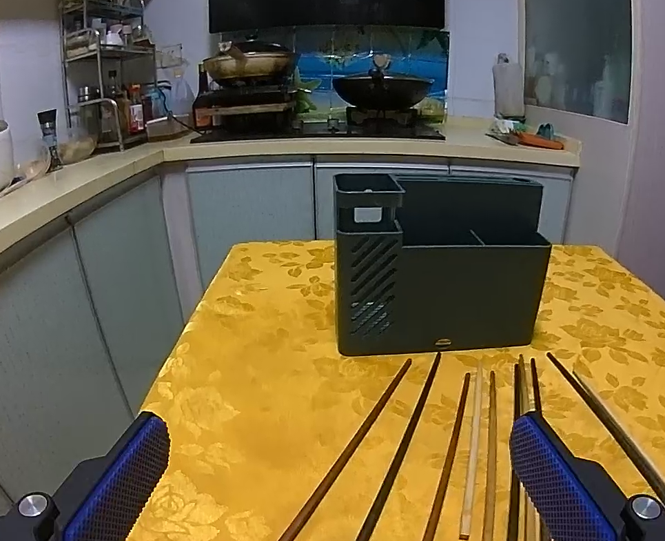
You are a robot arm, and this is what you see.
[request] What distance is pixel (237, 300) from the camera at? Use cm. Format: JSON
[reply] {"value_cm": 52.4}
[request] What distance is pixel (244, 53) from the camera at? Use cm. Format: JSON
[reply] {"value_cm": 116.4}
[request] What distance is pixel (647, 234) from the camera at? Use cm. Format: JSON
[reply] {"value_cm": 85.0}
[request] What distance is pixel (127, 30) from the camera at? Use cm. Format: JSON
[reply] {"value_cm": 125.3}
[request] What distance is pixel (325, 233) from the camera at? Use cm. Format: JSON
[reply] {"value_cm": 120.4}
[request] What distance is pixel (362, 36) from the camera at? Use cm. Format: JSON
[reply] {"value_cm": 145.5}
